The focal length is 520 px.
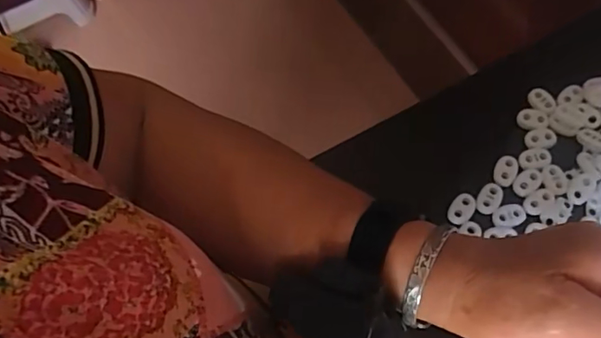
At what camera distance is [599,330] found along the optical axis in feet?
0.64

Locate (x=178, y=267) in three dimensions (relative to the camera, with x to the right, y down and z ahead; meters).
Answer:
(-0.051, 0.043, 0.234)

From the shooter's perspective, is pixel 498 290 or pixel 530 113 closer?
pixel 498 290

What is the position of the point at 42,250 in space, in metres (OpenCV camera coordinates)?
(-0.091, 0.030, 0.201)

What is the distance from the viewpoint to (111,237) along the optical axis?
0.728 feet

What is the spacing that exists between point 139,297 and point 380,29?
1.52m

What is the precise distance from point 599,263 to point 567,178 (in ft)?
0.48

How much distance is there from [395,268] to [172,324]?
0.337 feet

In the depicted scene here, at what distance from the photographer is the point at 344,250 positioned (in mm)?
259

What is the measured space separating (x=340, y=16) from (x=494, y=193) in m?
1.42

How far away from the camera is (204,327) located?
228mm

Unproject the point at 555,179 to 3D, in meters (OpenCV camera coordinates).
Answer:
(0.175, 0.007, 0.338)

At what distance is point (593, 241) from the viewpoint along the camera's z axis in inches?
8.48

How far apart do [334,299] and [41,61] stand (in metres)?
0.18

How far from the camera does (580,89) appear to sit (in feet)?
1.19

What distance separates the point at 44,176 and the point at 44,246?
0.03 metres

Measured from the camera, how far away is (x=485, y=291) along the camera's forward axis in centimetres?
22.2

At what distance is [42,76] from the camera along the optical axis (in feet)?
0.88

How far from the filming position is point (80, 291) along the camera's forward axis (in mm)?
195
